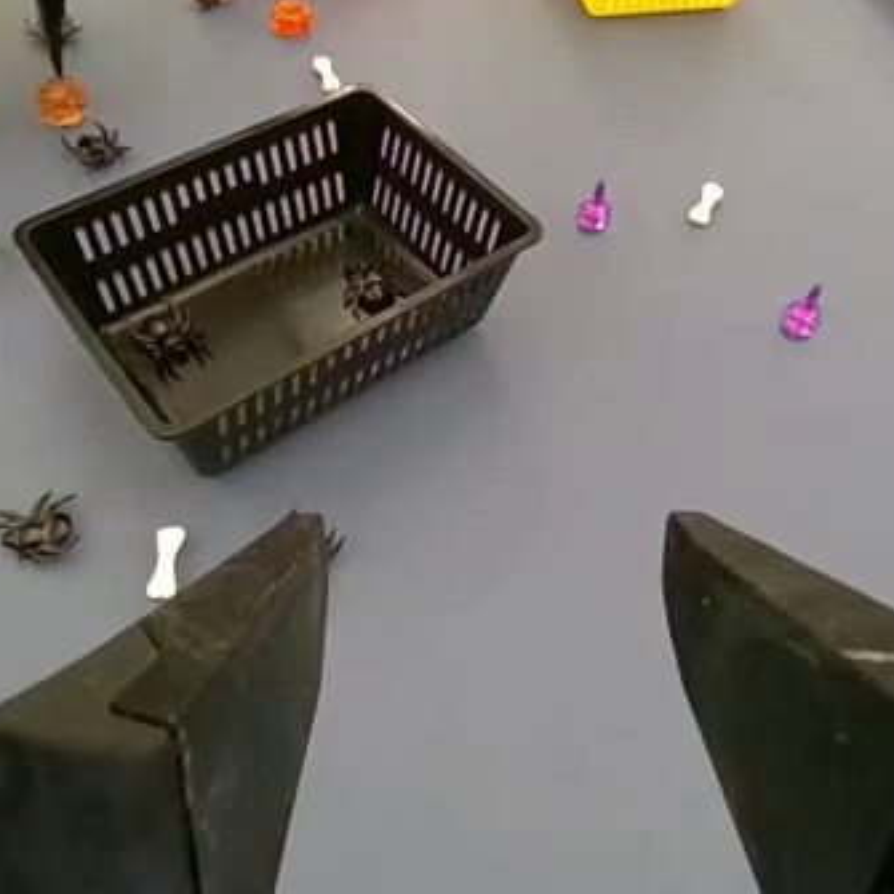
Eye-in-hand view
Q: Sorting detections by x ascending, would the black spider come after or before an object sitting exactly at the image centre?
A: Before
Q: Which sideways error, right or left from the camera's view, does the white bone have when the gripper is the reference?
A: Left
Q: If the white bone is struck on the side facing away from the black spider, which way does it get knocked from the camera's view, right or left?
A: Left
